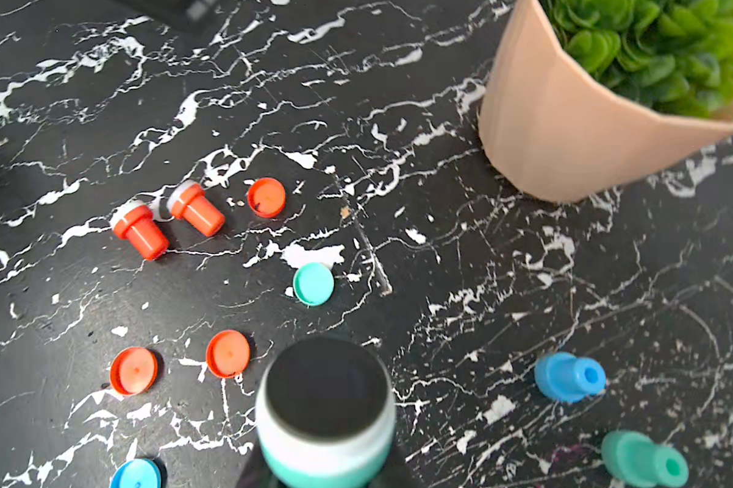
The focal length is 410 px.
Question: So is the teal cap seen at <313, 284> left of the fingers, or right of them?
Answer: left

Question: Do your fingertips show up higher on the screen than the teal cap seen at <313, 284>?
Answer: no

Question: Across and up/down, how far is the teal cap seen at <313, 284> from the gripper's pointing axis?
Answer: left: 14 mm, then down: 77 mm

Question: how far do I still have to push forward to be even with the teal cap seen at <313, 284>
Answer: ~156 mm

